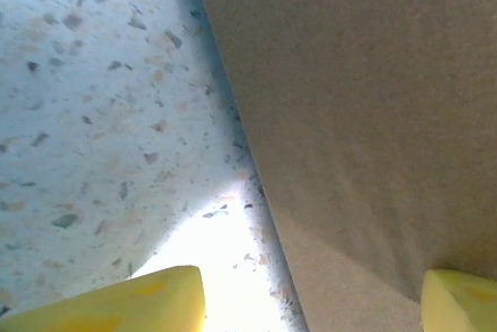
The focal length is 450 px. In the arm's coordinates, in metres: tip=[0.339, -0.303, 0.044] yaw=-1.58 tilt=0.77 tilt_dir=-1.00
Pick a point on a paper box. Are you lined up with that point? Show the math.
Paper box: pixel (456, 57)
Going straight down, the gripper lands at: (240, 248)
Gap right in the image ~ 0.009 m
Gap up in the image ~ 0.046 m
Image right, in the arm's axes = (cos(yaw), sin(yaw)) = (cos(-1.58), sin(-1.58)) = (-0.009, -1.000)
Image up, in the arm's axes = (-sin(yaw), cos(yaw)) = (1.000, -0.009)
Move = gap right * image right + gap up * image up = 0.009 * (-0.009, -1.000) + 0.046 * (1.000, -0.009) = (0.046, -0.009) m
Goal = tip + move = (0.339, -0.303) + (0.046, -0.009) = (0.385, -0.312) m
Distance to move = sqrt(0.046**2 + (-0.009)**2) = 0.047 m
Lined up (within 0.02 m)? 0.047 >= 0.02, so no
